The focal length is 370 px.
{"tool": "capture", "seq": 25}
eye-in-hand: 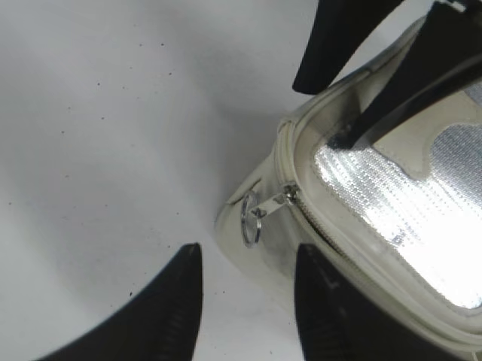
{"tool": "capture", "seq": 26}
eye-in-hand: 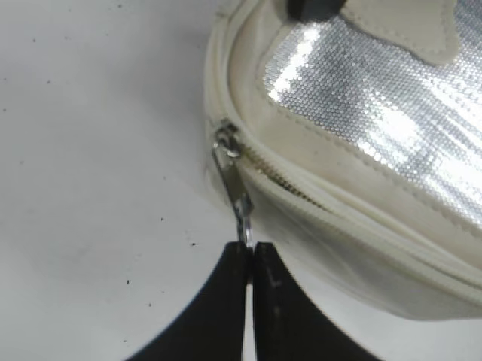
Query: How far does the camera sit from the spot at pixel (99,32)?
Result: From the viewpoint of this photo, the spot at pixel (99,32) is 25.5 centimetres away.
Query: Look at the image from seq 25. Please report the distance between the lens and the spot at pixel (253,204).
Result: The camera depth at the spot at pixel (253,204) is 20.4 centimetres.
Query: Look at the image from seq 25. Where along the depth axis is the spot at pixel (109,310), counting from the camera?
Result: The spot at pixel (109,310) appears at a camera distance of 25.4 centimetres.
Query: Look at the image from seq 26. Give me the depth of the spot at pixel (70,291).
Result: The spot at pixel (70,291) sits 21.7 centimetres from the camera.
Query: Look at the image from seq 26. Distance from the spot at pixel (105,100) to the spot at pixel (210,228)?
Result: Straight-line distance, the spot at pixel (210,228) to the spot at pixel (105,100): 10.9 centimetres.
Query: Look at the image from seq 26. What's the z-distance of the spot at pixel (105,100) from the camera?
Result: Relative to the camera, the spot at pixel (105,100) sits at a depth of 24.5 centimetres.
